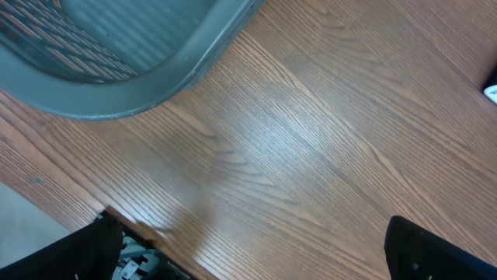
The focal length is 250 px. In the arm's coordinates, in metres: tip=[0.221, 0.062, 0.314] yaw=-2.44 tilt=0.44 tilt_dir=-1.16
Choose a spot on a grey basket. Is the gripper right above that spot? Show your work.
Grey basket: pixel (109, 54)
Where the gripper would land: (223, 154)
Error right in the image: about -0.172 m
Error up in the image: about 0.153 m
Image right, in the arm's axes = (cos(yaw), sin(yaw)) = (cos(-2.44), sin(-2.44)) = (-0.764, -0.645)
Image up, in the arm's axes = (-sin(yaw), cos(yaw)) = (0.645, -0.764)
Move = error right * image right + error up * image up = -0.172 * (-0.764, -0.645) + 0.153 * (0.645, -0.764) = (0.230, -0.006) m
Goal = tip + move = (0.221, 0.062) + (0.230, -0.006) = (0.451, 0.056) m
Distance to move = sqrt(0.230^2 + (-0.006)^2) = 0.230 m
Lined up (within 0.02 m)? 0.230 >= 0.02, so no
